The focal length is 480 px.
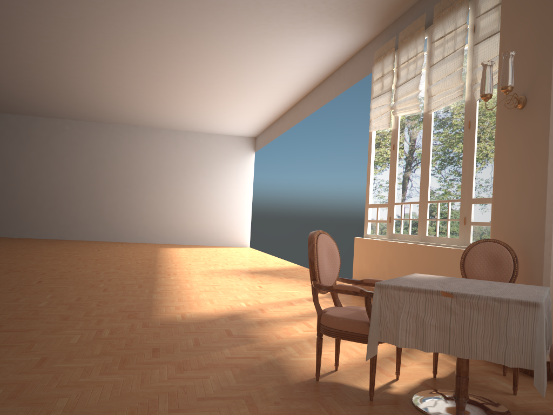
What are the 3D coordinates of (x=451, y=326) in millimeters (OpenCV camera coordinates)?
(841, 545, 2306)

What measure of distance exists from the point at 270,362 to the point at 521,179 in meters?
2.24

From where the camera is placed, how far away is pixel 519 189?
3519 millimetres

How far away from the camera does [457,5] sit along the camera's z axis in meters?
5.23

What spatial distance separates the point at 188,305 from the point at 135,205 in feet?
39.1

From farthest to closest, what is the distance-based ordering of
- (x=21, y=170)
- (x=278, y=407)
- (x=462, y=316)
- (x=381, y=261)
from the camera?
(x=21, y=170) > (x=381, y=261) > (x=278, y=407) > (x=462, y=316)

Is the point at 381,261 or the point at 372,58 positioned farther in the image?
the point at 372,58

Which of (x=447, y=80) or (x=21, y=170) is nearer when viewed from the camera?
(x=447, y=80)

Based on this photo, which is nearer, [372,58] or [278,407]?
[278,407]

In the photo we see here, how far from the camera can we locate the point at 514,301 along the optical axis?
7.13ft

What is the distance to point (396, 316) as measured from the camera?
2.45 meters

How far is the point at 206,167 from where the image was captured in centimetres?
1702

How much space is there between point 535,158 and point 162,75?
863cm

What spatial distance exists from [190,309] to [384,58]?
4.51 m

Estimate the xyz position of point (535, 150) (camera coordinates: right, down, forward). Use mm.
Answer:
(1832, -444, 3388)

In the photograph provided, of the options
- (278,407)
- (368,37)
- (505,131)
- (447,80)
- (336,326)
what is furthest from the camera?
(368,37)

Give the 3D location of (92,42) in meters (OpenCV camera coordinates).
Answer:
(-3.30, -3.06, 8.60)

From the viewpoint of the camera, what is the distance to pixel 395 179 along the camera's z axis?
6.50 m

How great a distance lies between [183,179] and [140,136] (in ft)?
6.71

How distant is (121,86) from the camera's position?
1141 cm

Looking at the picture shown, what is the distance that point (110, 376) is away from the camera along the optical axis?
112 inches

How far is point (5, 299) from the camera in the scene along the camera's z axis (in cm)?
506

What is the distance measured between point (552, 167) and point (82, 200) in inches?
602
